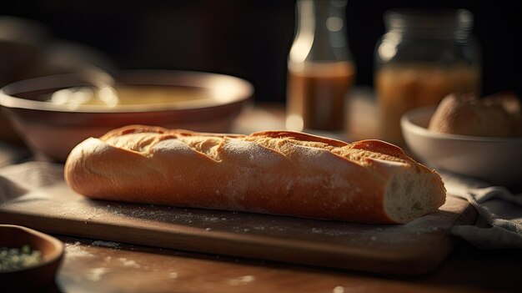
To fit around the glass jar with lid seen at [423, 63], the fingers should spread 0.127 meters.
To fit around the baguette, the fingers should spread 0.065 meters.
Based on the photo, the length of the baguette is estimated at 0.317 meters.
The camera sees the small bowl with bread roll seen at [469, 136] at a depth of 1.000 meters.
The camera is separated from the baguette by 0.882 meters.
